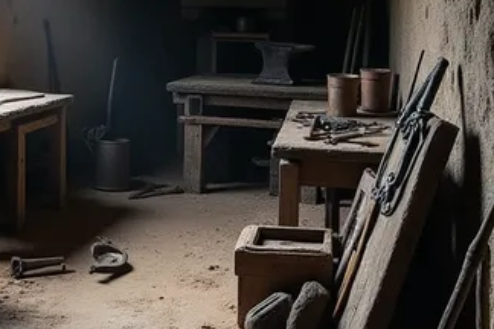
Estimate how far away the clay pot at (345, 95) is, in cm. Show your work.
Endpoints: (343, 73), (343, 117)
Real size ≈ 31.2 cm
Size in the image = 117 − 73 = 44 px
Focal length ≈ 960 px
Depth = focal length × real size / size in the image = 960 × 31.2 / 44 = 680.7 cm
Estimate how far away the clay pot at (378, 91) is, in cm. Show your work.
Endpoints: (376, 68), (376, 114)
Real size ≈ 33.2 cm
Size in the image = 114 − 68 = 46 px
Depth = focal length × real size / size in the image = 960 × 33.2 / 46 = 692.9 cm
